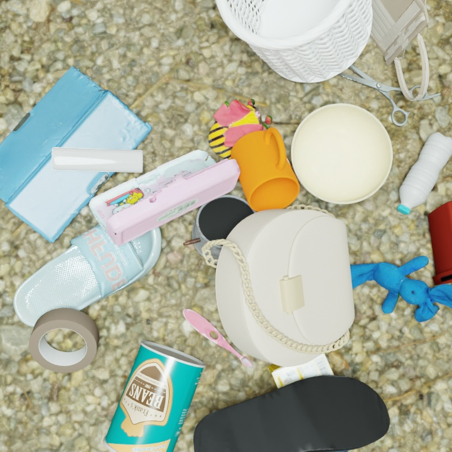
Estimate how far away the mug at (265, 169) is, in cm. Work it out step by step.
Endpoints: (251, 132), (279, 208)
Real size ≈ 11.8 cm
Size in pixels = sqrt((279 - 251)^2 + (208 - 132)^2) = 81 px
Focal length ≈ 580 px
Depth = focal length * real size / size in pixels = 580 * 11.8 / 81 = 84.5 cm
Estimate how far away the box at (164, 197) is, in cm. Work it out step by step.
Endpoints: (100, 224), (233, 159)
Real size ≈ 21.1 cm
Size in pixels = sqrt((233 - 100)^2 + (224 - 159)^2) = 148 px
Depth = focal length * real size / size in pixels = 580 * 21.1 / 148 = 82.7 cm
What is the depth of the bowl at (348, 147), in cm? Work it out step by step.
Endpoints: (290, 153), (393, 153)
Real size ≈ 15.7 cm
Size in pixels = 393 - 290 = 103 px
Depth = focal length * real size / size in pixels = 580 * 15.7 / 103 = 88.4 cm
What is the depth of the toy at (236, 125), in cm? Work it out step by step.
Endpoints: (209, 146), (257, 109)
Real size ≈ 9.4 cm
Size in pixels = sqrt((257 - 209)^2 + (146 - 109)^2) = 61 px
Depth = focal length * real size / size in pixels = 580 * 9.4 / 61 = 89.4 cm
